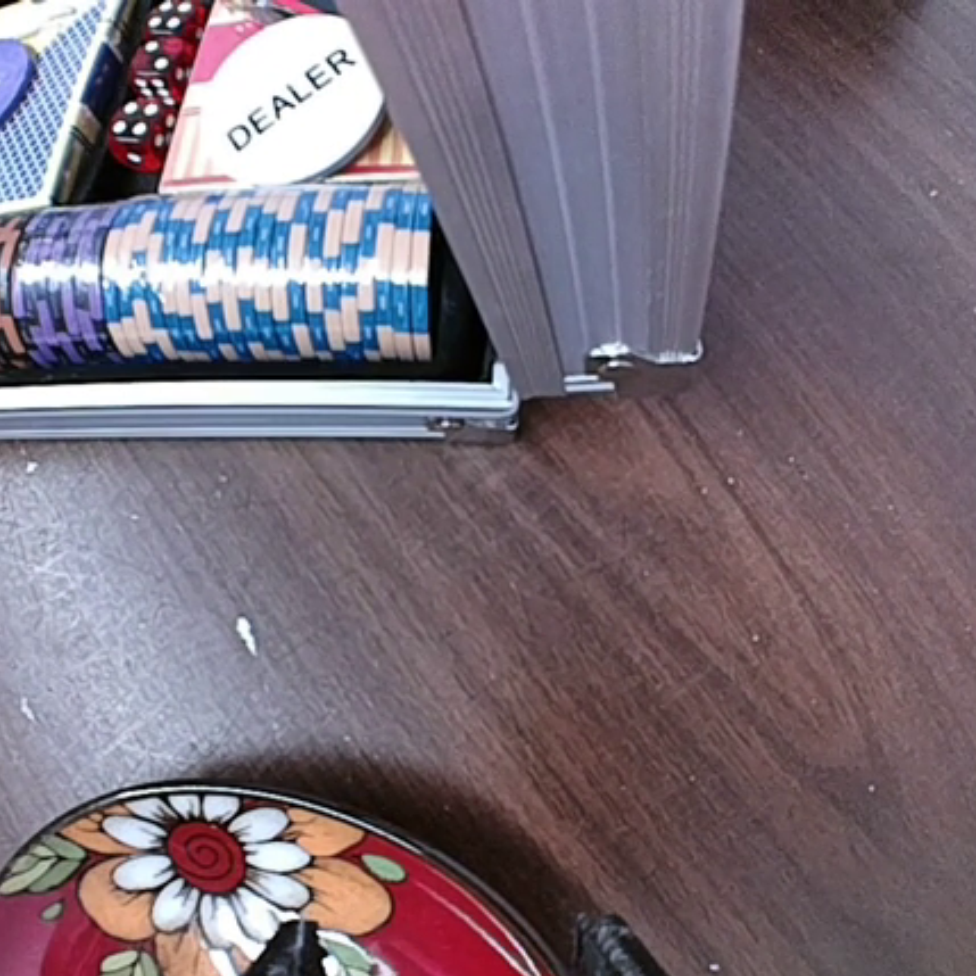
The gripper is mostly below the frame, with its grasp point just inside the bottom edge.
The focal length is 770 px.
Aligning the TCP with the red floral bowl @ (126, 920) requires a shift to the left.
In gripper coordinates, the offset from the fingertips to the blue-and-cream card deck box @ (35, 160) is 110 millimeters left, 112 millimeters up and 134 millimeters forward.
To be level with the red floral bowl, the gripper must still advance 45 millimeters.
